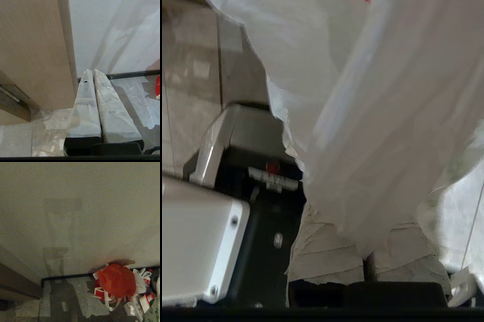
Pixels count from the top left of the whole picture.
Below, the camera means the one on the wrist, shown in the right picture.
Tell me how far into the scene the spot at pixel (171, 133) sits, measured from the camera.
(1) 1.081 m
(2) 0.746 m
(3) 2.272 m
(4) 1.567 m
1
What depth would a depth sensor at the camera report for the spot at pixel (247, 82)?
(1) 0.588 m
(2) 0.906 m
(3) 1.396 m
(4) 0.382 m
2
What's the straight distance from the spot at pixel (185, 132) over to the spot at pixel (164, 81)?
(1) 0.399 m
(2) 0.090 m
(3) 0.190 m
(4) 0.043 m
3
depth of the spot at pixel (185, 132)
(1) 1.055 m
(2) 0.552 m
1
How much extra depth does the spot at pixel (204, 59) have over the spot at pixel (231, 219)?
(1) 1.438 m
(2) 0.551 m
(3) 0.341 m
(4) 0.890 m
2
